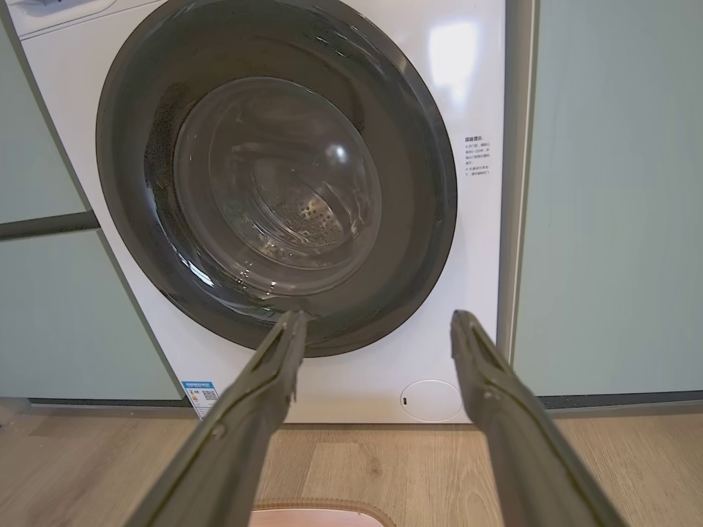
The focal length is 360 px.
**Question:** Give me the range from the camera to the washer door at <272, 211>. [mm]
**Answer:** 556 mm.

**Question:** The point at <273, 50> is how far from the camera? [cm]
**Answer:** 42.5 cm.

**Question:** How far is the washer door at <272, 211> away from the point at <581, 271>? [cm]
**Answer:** 47.4 cm.

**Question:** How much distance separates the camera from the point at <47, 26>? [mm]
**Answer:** 464 mm.

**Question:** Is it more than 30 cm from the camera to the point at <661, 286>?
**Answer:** Yes.

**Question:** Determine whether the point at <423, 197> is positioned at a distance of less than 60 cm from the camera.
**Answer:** Yes.

